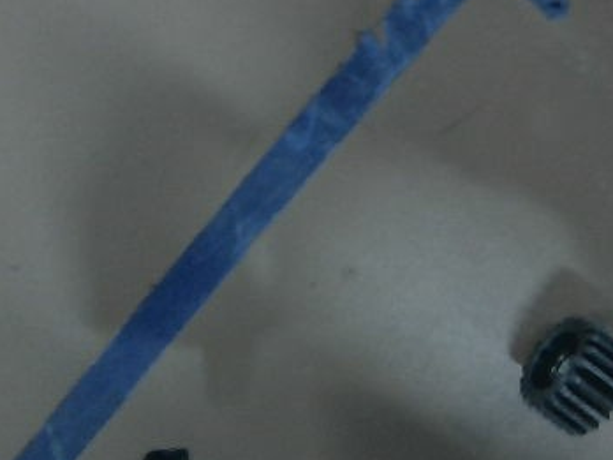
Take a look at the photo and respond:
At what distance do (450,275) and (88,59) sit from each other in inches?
3.35

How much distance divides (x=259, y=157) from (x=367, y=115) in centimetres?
2.3

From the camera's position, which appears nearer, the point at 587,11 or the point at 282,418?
the point at 587,11

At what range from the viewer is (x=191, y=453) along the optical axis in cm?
18.4

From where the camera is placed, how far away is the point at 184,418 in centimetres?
18.1

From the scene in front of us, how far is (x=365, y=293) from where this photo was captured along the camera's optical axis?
0.569ft

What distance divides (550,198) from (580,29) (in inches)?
1.39

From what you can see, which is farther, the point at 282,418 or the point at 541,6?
the point at 282,418

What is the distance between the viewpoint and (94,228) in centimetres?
17.0

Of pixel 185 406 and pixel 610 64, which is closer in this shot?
pixel 610 64

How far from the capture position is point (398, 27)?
0.519ft

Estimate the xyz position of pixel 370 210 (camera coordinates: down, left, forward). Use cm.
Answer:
(-0.4, -1.3, 16.9)

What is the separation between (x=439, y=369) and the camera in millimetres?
178

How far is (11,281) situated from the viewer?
17.3 centimetres

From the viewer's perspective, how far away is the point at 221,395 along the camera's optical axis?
180mm

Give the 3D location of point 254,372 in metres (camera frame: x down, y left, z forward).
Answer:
(0.030, 0.011, 0.178)

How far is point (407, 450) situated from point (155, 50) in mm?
101

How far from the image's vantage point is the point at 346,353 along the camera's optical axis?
0.177 metres

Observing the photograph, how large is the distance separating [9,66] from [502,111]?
98 millimetres

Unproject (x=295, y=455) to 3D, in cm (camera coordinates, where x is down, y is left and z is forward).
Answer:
(4.9, 0.2, 18.4)

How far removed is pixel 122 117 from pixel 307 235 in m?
0.044
